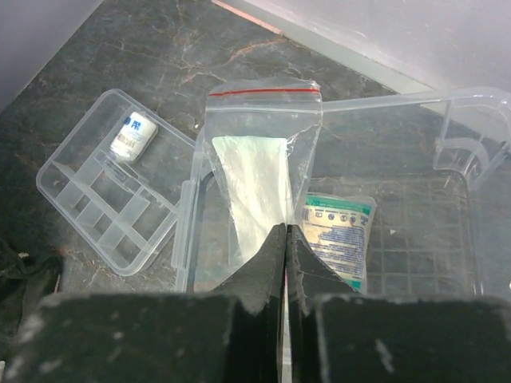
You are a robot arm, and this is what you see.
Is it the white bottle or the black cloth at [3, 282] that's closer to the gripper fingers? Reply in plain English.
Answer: Go with the white bottle.
